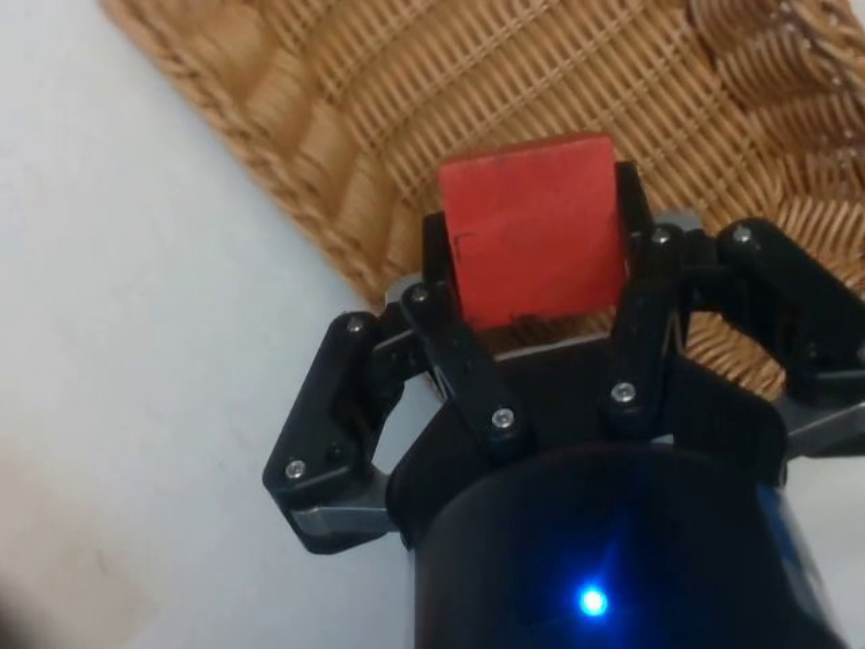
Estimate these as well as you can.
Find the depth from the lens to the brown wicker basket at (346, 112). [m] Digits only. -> 0.322
